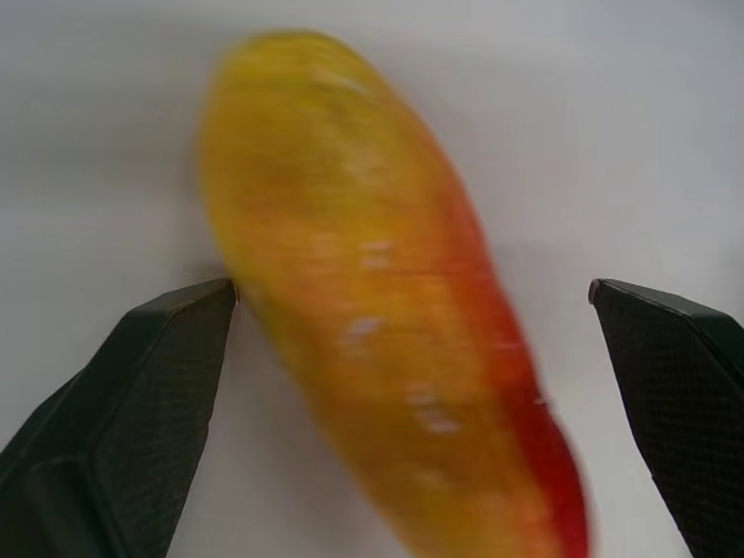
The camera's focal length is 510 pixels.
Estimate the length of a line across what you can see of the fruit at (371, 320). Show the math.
Physical size ≈ 4.3 cm
Opposite edges: (285, 364), (491, 261)
Apparent size = √((491 - 285)² + (364 - 261)²) = 230 px
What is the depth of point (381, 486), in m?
0.09
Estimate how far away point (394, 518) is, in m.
0.09
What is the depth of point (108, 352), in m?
0.07
